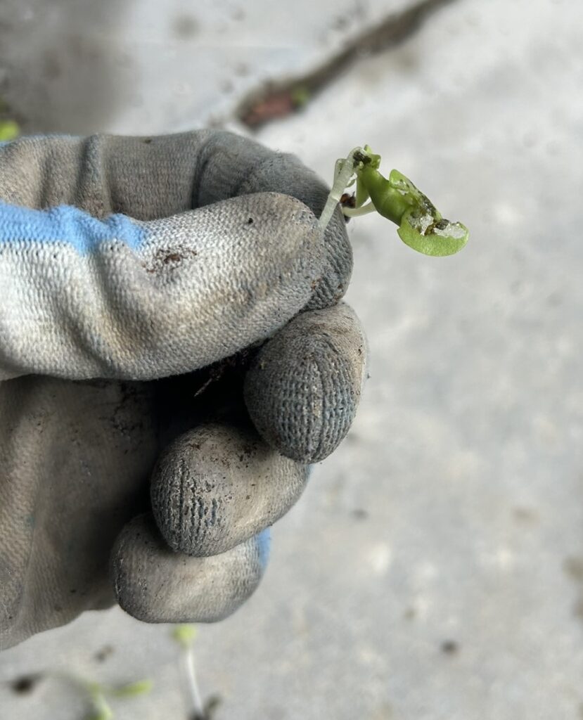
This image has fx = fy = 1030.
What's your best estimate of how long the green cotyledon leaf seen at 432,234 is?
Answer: 1.5 centimetres.
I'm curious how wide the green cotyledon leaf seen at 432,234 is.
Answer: 0.8 centimetres.
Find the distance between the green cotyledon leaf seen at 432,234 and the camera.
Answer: 22.3 centimetres.
